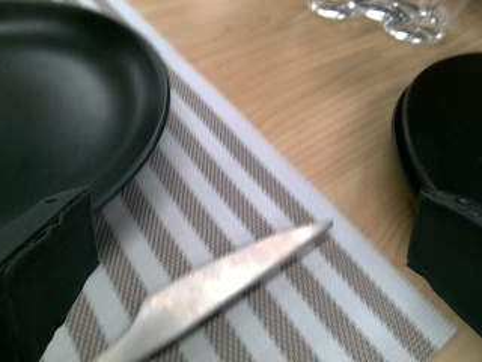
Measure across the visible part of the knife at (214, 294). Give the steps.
Physical size ~ 2.0 cm
Edge pixels: (197, 269), (224, 309)
Size in pixels = sqrt((224 - 197)**2 + (309 - 269)**2) = 48 px
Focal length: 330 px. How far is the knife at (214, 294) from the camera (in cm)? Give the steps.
Depth = focal length * physical size / size in pixels = 330 * 2.0 / 48 = 13.8 cm
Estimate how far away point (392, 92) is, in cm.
24.8
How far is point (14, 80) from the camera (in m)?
0.209
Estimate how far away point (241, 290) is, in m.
0.143
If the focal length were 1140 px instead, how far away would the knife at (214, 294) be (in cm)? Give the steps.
Depth = focal length * physical size / size in pixels = 1140 * 2.0 / 48 = 47.5 cm
